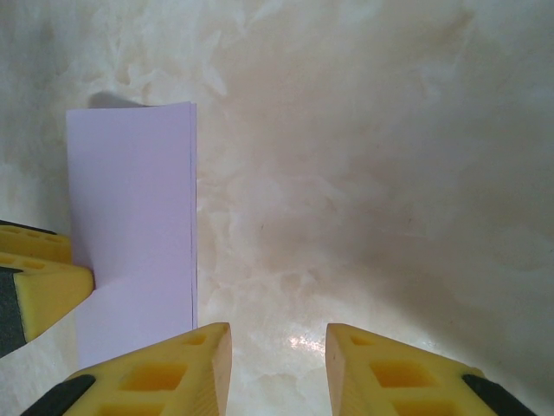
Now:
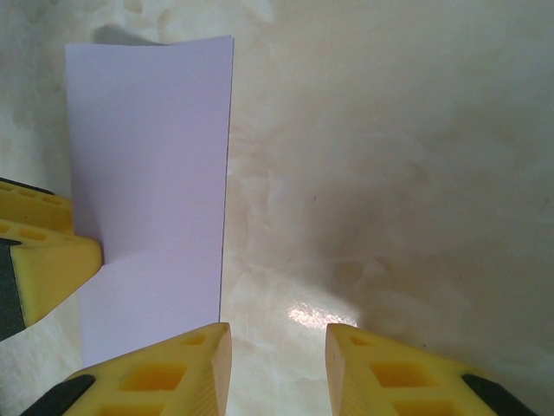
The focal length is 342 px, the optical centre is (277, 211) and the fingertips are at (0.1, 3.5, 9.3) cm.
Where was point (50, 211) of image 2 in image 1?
[53, 248]
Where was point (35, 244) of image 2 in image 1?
[35, 272]
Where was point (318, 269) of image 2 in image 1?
[269, 282]
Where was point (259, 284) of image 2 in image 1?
[226, 299]
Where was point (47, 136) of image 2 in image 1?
[50, 183]
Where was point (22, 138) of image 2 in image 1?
[27, 185]
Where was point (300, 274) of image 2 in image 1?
[256, 287]
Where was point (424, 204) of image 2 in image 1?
[336, 227]
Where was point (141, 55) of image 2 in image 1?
[125, 117]
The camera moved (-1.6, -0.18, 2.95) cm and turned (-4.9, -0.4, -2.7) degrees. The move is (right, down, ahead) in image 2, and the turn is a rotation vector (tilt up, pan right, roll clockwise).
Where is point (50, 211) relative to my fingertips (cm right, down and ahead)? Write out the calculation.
Same point in image 1: (53, 248)
Lens distortion: small
Without the rotation = (53, 248) rotated by (4.9, 0.4, 2.7) degrees = (57, 208)
Disparity in x = 57 - 50 = 7 px, too small to triangulate
Depth ≈ 18.2 cm
Right of the camera = (x - centre x) * depth / focal length = (50 - 277) * 18.2 / 342 = -12.1 cm
Down from the camera = (y - centre y) * depth / focal length = (211 - 211) * 18.2 / 342 = 0.0 cm
From the fingertips = (right, down, depth) - fingertips = (-12.1, 0.0, 18.2) - (0.1, 3.5, 9.3) = (-12.2, -3.5, 8.9) cm
Is that point where the fingertips would close? no
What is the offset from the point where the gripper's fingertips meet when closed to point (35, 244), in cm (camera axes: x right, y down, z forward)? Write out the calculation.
Same point in image 1: (35, 272)
Lens distortion: too large to triangulate
Depth ≈ 13.4 cm
Right of the camera = (x - centre x) * depth / focal length = (35 - 277) * 13.4 / 342 = -9.5 cm
Down from the camera = (y - centre y) * depth / focal length = (244 - 211) * 13.4 / 342 = 1.3 cm
From the fingertips = (right, down, depth) - fingertips = (-9.5, 1.3, 13.4) - (0.1, 3.5, 9.3) = (-9.6, -2.2, 4.1) cm
Is that point where the fingertips would close? no
